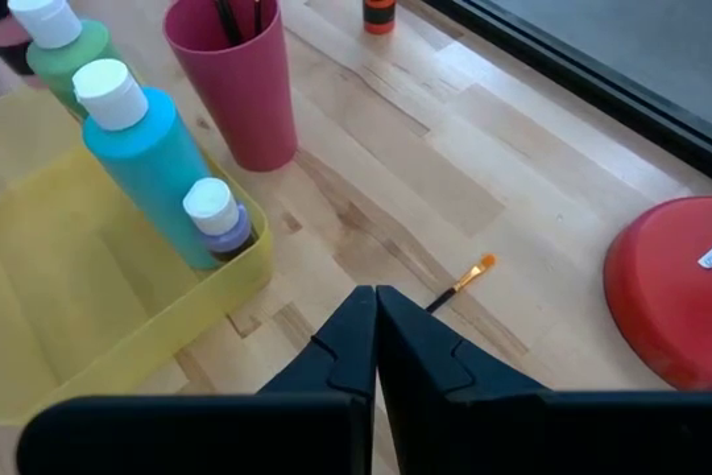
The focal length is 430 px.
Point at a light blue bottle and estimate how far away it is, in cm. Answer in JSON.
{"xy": [137, 137], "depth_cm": 21.0}
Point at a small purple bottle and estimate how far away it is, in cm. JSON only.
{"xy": [219, 217], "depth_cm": 23.3}
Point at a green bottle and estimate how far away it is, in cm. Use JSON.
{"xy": [73, 41], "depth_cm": 24.6}
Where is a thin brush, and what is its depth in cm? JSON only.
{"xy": [489, 259], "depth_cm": 31.6}
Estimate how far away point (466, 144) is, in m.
0.370
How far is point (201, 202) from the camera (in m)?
0.231
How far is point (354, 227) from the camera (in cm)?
33.8
